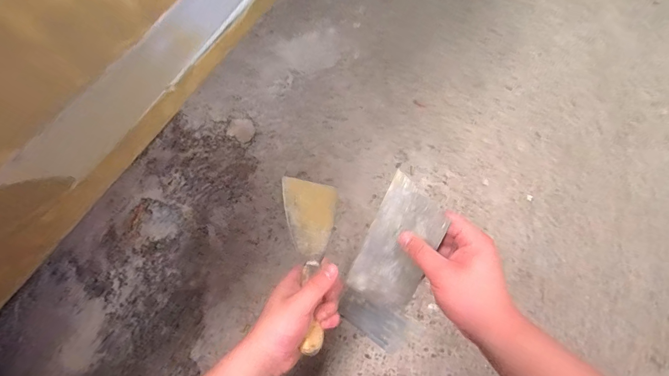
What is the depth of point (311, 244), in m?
0.40
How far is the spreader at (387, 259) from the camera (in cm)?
37.2
